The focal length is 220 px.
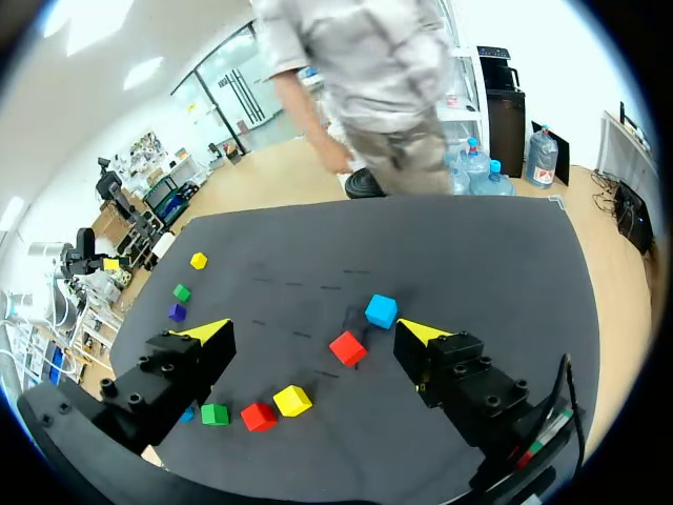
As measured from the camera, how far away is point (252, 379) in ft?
0.907

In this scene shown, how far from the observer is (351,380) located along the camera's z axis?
0.234 m

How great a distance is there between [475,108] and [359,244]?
4.530ft

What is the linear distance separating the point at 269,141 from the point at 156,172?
2.532 metres

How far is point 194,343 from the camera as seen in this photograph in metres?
0.069

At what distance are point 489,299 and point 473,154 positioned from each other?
3.624 ft

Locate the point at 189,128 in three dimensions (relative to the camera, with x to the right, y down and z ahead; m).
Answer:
(-2.870, -2.527, 3.735)

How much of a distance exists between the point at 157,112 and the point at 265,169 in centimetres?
327.9

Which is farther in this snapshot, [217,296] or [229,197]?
[229,197]

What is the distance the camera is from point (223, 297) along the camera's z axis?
0.422 m

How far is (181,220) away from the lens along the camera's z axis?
3.253 metres

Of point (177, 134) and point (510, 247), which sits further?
point (177, 134)

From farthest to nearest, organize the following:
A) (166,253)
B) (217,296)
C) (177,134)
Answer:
(177,134) → (166,253) → (217,296)

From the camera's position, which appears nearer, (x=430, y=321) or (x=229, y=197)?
(x=430, y=321)

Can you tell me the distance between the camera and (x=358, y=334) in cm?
27.5

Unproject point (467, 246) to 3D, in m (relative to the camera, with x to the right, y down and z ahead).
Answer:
(0.226, 0.003, 0.291)

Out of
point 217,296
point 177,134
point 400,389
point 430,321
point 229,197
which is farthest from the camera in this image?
point 177,134

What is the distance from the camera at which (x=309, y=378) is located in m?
0.254

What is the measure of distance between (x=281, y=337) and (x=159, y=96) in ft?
18.107

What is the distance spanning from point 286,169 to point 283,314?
8.453 feet

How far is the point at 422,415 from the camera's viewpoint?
0.172 metres

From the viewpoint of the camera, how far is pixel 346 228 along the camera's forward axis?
41.8cm

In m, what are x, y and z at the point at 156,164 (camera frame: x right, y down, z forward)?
(-3.507, -1.701, 3.522)
